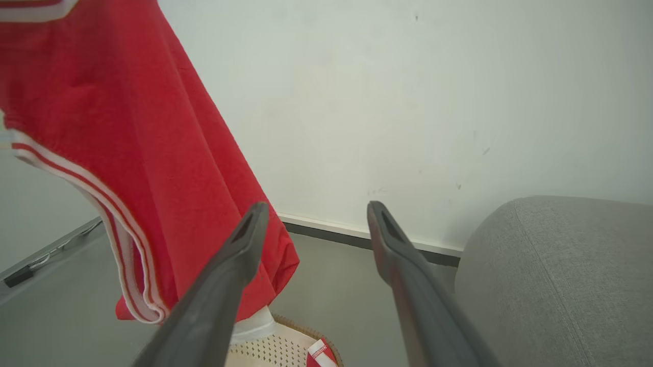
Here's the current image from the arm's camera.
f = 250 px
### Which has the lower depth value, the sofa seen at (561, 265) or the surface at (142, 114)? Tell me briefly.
The surface at (142, 114), it seems.

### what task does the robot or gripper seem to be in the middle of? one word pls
Laundry

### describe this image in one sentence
A wrist camera view shows two dark gripper fingers, a red cloth with white striped trim hanging on the left, and a grey upholstered piece of furniture on the right against a pale wall.

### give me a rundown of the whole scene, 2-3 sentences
A red garment-like cloth with white and red striped edging hangs down the left side, above a cream container with small dark dots or holes. Two dark gripper fingers point into the view from the bottom, open with nothing between them. Behind them are a grey floor and a plain pale wall with a few marks, with rounded grey upholstered furniture on the right.

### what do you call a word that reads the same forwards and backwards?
A palindrome

